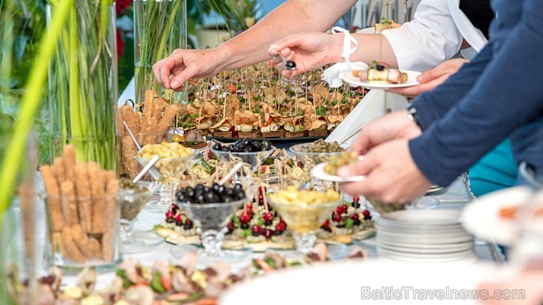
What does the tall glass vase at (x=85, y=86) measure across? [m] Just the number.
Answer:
0.13
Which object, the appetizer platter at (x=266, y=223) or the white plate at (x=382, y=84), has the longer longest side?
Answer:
appetizer platter
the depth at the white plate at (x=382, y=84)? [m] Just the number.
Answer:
2.79
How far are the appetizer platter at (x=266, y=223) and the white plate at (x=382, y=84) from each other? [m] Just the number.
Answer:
0.43
